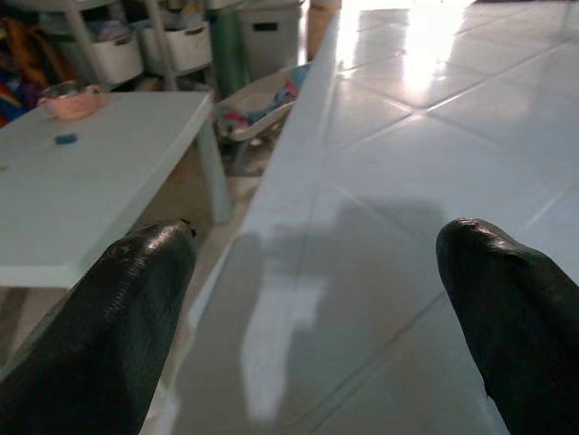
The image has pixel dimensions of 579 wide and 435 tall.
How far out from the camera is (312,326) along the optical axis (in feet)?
0.468

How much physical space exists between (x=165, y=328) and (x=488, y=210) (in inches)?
6.30

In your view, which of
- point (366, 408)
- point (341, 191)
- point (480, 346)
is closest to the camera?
point (480, 346)

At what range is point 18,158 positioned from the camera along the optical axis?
855 mm

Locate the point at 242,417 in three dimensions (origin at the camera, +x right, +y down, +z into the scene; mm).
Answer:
(-14, 61, 118)

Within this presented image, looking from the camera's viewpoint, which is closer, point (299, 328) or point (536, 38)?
point (299, 328)

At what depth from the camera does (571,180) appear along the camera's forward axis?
20.0 cm

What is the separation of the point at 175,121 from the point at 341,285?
0.874 meters

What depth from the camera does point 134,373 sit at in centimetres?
6.9

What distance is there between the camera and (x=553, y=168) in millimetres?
211

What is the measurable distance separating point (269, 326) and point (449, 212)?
103mm

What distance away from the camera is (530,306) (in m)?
0.066

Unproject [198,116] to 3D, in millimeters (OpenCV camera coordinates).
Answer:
(-230, -255, 979)

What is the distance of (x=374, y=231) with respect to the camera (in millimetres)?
181

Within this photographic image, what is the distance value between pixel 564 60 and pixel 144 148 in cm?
75.4

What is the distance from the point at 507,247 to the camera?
0.259 ft

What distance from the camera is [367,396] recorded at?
0.376ft

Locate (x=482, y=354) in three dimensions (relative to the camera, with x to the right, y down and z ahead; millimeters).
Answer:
(41, 29, 81)

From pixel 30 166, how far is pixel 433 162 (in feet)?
2.886

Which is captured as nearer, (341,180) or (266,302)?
(266,302)

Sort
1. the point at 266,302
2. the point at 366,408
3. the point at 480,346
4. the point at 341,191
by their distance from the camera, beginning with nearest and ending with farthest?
the point at 480,346 < the point at 366,408 < the point at 266,302 < the point at 341,191

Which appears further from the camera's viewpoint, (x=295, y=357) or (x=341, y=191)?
(x=341, y=191)

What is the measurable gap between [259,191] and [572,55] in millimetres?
382
